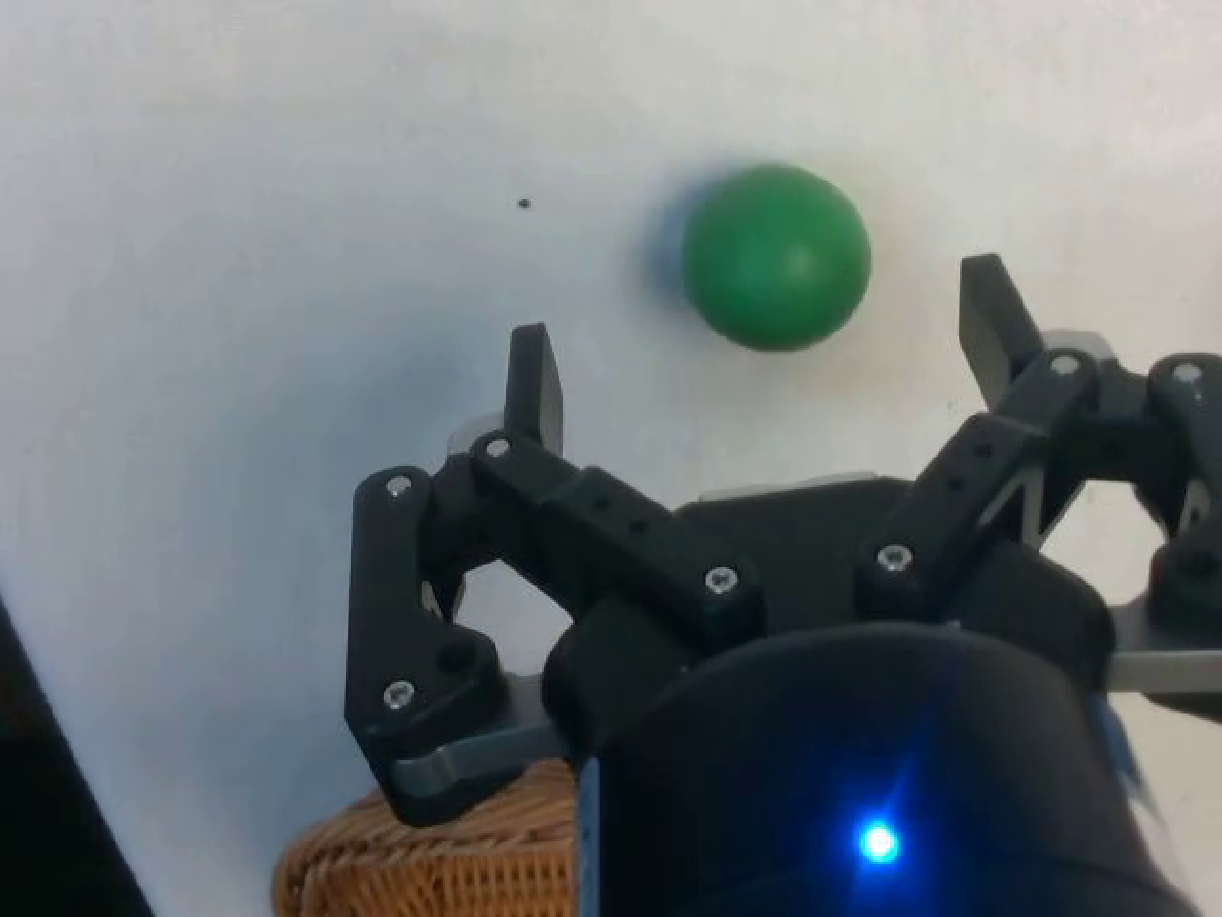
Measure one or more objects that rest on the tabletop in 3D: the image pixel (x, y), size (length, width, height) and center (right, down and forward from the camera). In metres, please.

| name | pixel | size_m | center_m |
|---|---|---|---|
| green ball | [774, 256] | [0.041, 0.036, 0.040] | [0.037, -0.051, 0.276] |

